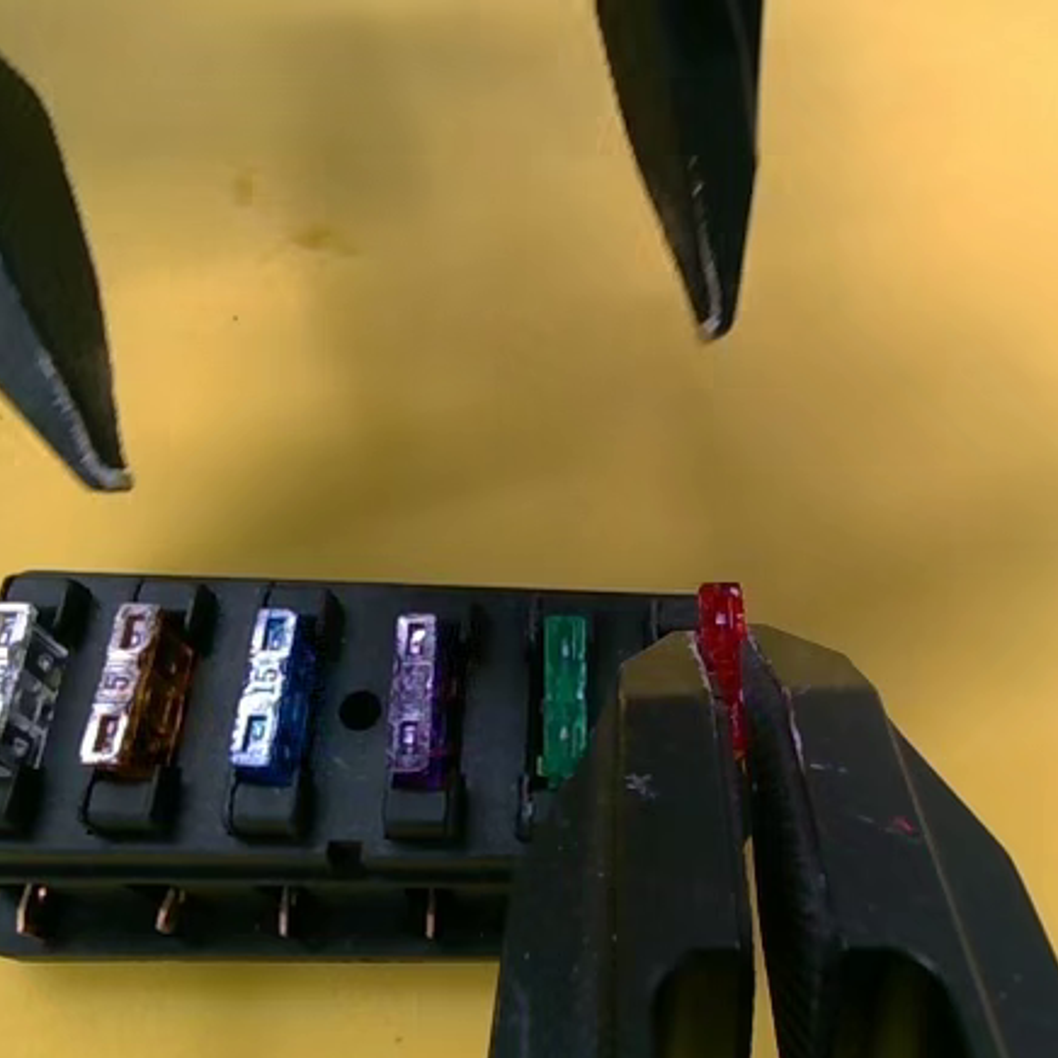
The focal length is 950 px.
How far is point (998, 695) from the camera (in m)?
0.150
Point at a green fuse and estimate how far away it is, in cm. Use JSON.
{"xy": [564, 704], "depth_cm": 11.5}
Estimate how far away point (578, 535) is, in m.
0.153
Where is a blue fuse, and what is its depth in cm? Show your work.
Pixel: (272, 726)
Edge pixels: (261, 781), (295, 612)
Span in the image = sqrt((295 - 261)^2 + (781 - 612)^2) = 172 px
True span ≈ 2.0 cm
Distance = focal length * true span / span in the image = 950 * 2.0 / 172 = 11.0 cm
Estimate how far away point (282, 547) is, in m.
0.147
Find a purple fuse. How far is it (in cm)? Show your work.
Pixel: (423, 653)
Edge pixels: (421, 615), (421, 789)
Span in the image = 789 - 615 = 174 px
True span ≈ 2.1 cm
Distance = focal length * true span / span in the image = 950 * 2.1 / 174 = 11.5 cm
